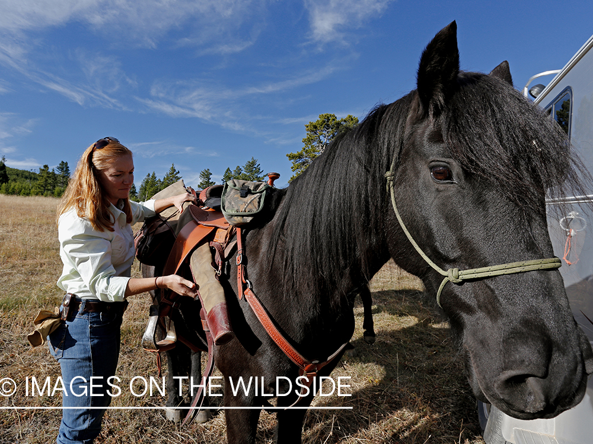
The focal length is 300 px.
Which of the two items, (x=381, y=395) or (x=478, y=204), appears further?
(x=381, y=395)

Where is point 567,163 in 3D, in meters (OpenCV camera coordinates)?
(1.02, -0.22, 1.20)

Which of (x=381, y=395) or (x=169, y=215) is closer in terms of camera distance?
(x=169, y=215)

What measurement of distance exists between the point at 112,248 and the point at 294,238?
3.66 ft

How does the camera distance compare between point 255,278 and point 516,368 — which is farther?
point 255,278

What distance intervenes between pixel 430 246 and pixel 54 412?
3.45 m

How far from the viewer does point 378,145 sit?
59.7 inches

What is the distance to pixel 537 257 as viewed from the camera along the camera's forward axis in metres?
1.10

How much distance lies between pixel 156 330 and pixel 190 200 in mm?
1062

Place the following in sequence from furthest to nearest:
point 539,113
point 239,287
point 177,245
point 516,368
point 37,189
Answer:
point 37,189
point 177,245
point 239,287
point 539,113
point 516,368

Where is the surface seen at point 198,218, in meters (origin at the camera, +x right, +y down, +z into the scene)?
(-0.71, -0.03, 2.19)

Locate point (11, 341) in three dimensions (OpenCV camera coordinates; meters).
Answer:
(-3.35, 1.41, 3.44)

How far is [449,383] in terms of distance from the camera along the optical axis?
3.64m

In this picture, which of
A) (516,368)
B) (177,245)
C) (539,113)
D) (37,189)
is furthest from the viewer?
(37,189)

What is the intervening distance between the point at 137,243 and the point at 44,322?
917 millimetres

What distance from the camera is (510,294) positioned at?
109cm

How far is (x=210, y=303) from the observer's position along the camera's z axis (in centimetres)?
160

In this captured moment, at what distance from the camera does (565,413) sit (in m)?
2.07

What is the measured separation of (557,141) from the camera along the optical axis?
1.20 metres

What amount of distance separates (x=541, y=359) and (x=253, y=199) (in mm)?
1519

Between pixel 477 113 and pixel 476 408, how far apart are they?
3377mm

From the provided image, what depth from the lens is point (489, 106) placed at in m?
1.25

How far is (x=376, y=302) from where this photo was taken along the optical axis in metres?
6.28
